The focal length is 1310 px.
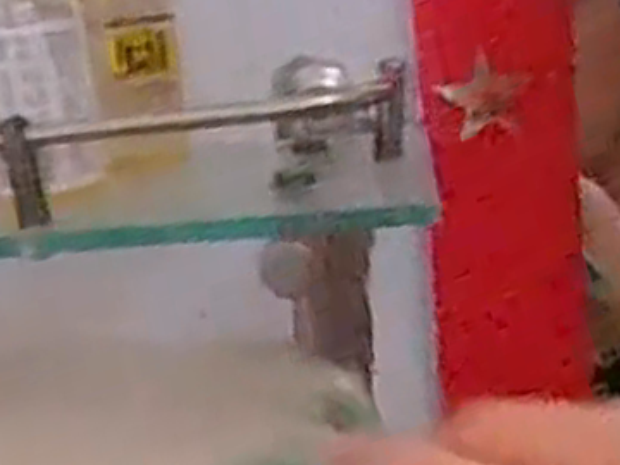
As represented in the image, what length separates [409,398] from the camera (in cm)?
45.4

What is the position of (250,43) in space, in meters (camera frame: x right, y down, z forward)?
(-0.025, -0.080, 0.552)

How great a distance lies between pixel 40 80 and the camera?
34.2 centimetres

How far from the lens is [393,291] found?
453 millimetres

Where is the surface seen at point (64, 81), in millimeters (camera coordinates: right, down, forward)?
(-65, -40, 347)

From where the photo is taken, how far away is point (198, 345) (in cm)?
45.4

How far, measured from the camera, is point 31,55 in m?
0.341

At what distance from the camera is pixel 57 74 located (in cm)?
34.5

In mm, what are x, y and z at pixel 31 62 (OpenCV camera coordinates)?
(-73, -44, 341)

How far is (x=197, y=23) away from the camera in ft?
1.815

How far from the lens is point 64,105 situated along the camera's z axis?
347 mm

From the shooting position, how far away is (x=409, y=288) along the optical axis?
451mm
